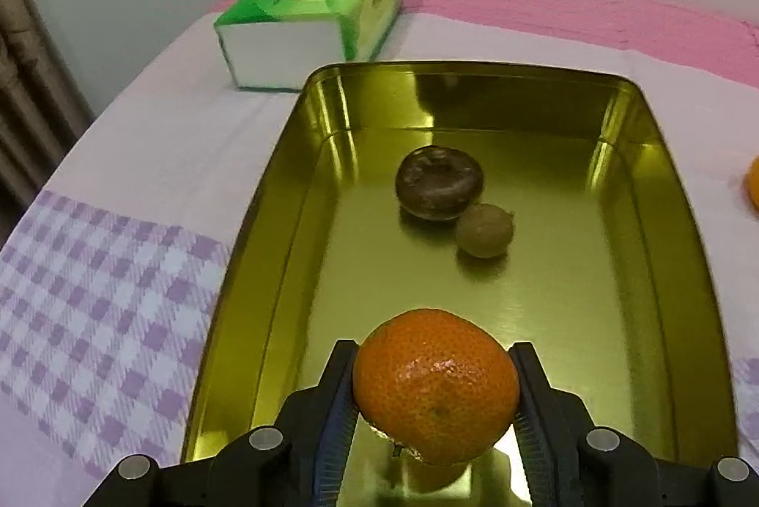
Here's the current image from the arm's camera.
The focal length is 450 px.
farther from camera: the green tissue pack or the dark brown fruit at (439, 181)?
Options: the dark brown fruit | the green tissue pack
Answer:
the green tissue pack
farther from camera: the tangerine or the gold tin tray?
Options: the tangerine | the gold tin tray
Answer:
the gold tin tray
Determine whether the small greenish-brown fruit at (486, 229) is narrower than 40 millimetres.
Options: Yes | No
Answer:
Yes
